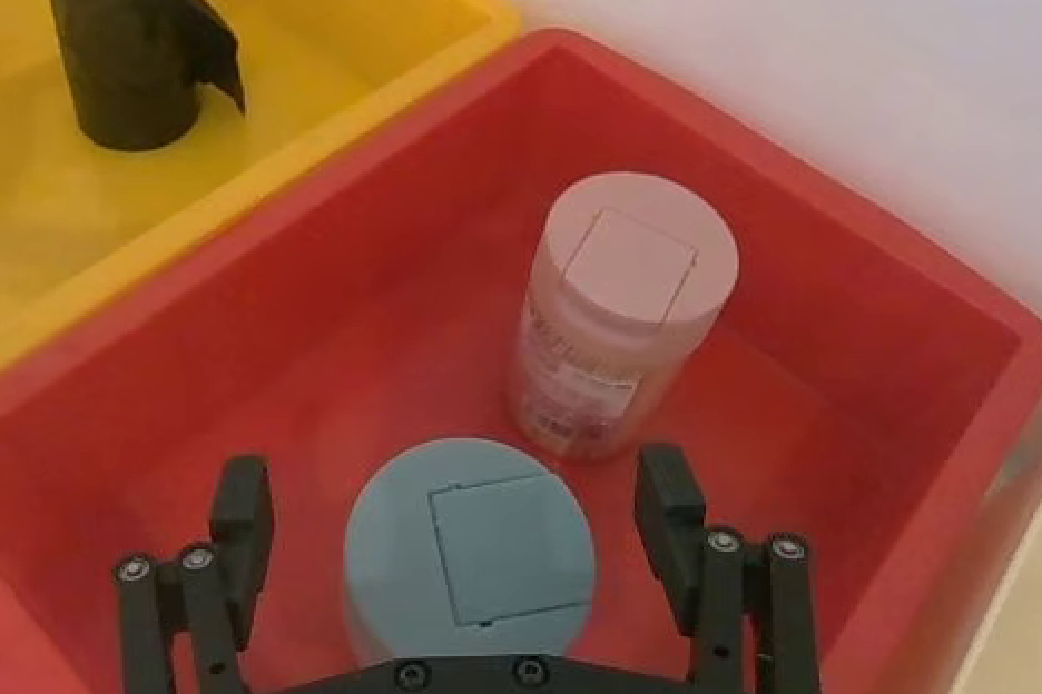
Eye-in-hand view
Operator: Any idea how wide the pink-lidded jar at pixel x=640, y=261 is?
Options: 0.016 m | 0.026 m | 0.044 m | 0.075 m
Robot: 0.044 m
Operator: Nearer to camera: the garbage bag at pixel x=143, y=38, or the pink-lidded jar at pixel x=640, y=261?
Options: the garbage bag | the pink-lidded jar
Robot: the pink-lidded jar
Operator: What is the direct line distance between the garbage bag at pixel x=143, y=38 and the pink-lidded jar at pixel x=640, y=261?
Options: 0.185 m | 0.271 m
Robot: 0.185 m
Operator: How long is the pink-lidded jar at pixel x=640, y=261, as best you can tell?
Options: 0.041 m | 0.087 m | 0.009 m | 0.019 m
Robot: 0.087 m
